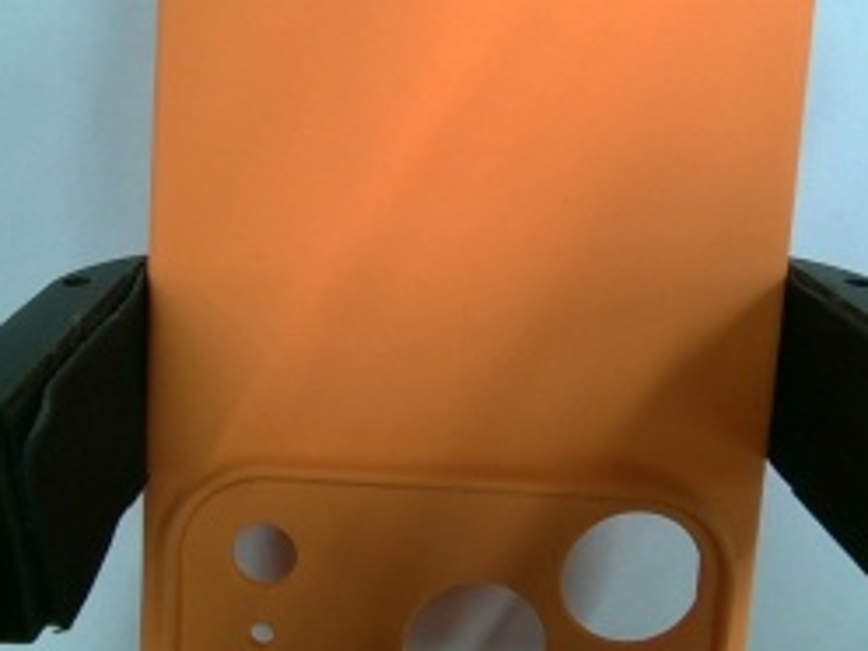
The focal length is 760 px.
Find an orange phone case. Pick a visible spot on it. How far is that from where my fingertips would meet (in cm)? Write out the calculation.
Where the fingertips would meet: at (478, 344), depth ~ 11.2 cm
Orange phone case: at (484, 71), depth ~ 8.0 cm
Forward = object depth - fingertip depth = 8.0 - 11.2 = -3.2 cm
Right of the fingertips ~ -0.2 cm
Down from the fingertips ~ -3.1 cm
Straight-line distance = sqrt(forward**2 + right**2 + down**2) = sqrt((-3.2)**2 + (-0.2)**2 + (-3.1)**2) = 4.5 cm
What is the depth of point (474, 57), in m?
0.079
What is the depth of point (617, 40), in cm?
8.0
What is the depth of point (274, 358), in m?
0.082
